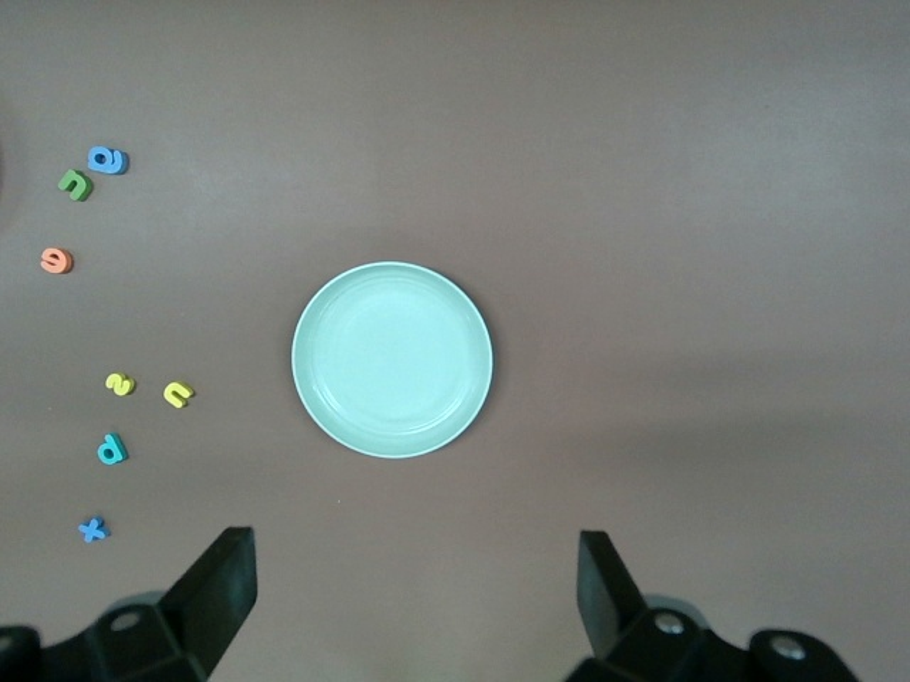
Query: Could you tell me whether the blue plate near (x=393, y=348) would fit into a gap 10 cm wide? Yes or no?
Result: No
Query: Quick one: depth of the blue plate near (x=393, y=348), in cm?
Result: About 56.4 cm
